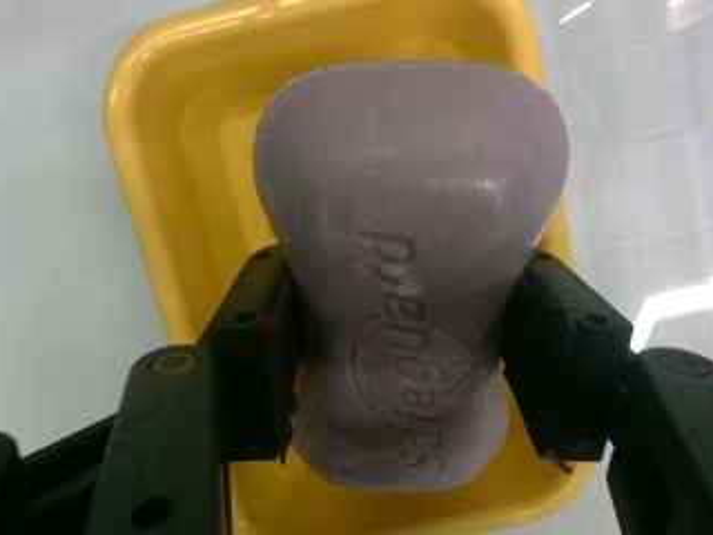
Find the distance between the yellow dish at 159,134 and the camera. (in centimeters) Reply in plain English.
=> Roughly 10.5 centimeters from the viewpoint.
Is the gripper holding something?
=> Yes, the gripper's black fingers are holding a bar of soap.
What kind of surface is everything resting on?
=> Everything is on a smooth, shiny, whitish surface.
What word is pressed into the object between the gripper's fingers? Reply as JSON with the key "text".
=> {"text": "Safeguard"}
